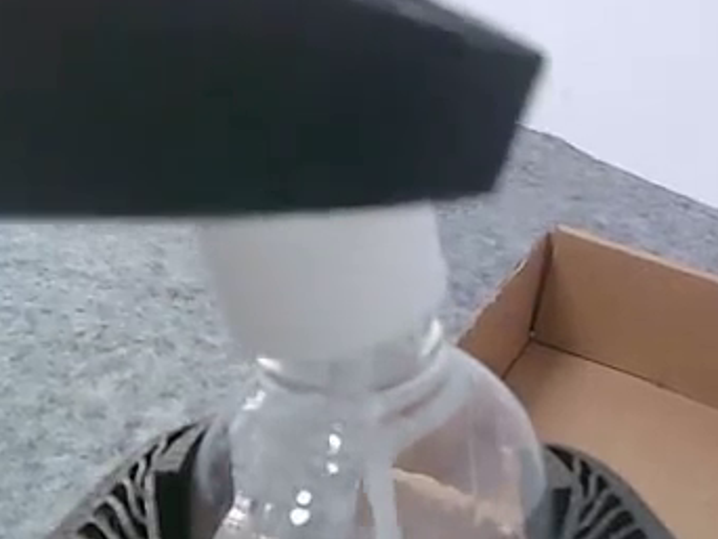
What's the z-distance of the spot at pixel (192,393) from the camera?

The camera is separated from the spot at pixel (192,393) by 349 mm.

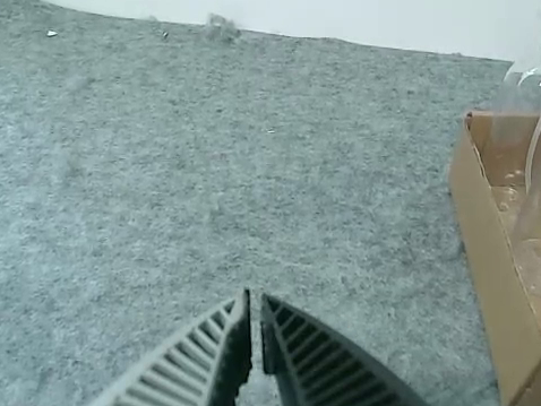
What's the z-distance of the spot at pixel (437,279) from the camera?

The camera is separated from the spot at pixel (437,279) by 314 mm.

